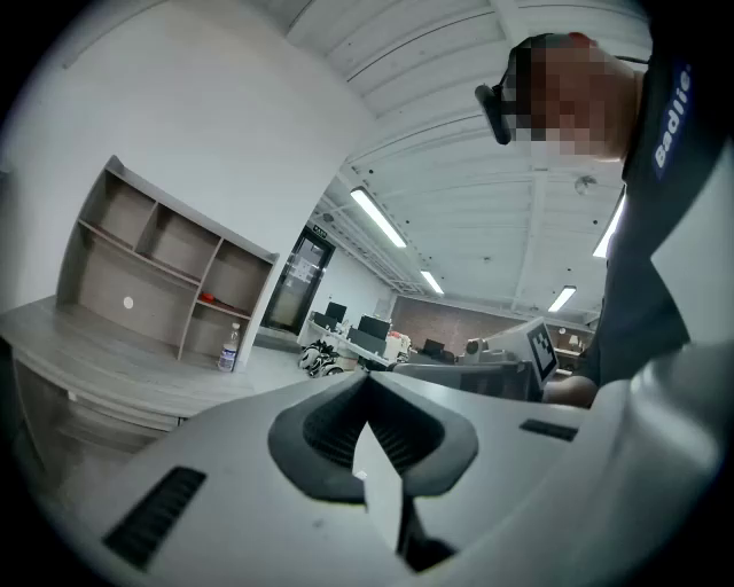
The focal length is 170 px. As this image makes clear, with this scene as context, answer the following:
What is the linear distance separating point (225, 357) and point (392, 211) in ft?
9.284

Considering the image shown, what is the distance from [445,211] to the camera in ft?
7.298

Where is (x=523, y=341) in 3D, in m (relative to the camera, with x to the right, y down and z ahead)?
(0.164, 0.052, 0.143)

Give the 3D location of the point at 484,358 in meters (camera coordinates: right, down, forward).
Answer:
(0.137, 0.078, 0.173)

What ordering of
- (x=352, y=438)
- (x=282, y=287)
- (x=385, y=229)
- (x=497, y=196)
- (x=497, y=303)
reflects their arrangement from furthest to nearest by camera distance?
(x=497, y=303)
(x=282, y=287)
(x=385, y=229)
(x=497, y=196)
(x=352, y=438)

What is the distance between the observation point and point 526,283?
2768 millimetres

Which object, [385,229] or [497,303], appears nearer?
[385,229]

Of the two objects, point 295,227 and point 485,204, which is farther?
point 485,204

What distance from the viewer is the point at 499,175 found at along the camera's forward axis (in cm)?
135.5

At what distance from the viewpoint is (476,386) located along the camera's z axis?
0.134 metres

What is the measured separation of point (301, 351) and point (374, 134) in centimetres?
409.5

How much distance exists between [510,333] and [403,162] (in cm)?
223.0

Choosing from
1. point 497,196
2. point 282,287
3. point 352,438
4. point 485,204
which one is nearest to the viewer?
point 352,438

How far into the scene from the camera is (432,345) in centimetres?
438.1

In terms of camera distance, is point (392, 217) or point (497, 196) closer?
point (497, 196)

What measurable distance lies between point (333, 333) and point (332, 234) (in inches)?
88.69

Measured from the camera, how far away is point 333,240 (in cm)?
428.5

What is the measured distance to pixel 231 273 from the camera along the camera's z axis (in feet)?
2.361

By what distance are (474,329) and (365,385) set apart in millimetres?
5209

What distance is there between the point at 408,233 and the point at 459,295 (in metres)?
2.638

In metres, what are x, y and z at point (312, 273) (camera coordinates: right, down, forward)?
(-1.335, -0.440, 4.066)

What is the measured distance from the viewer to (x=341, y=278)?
4.632m

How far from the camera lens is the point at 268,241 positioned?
33.25 inches
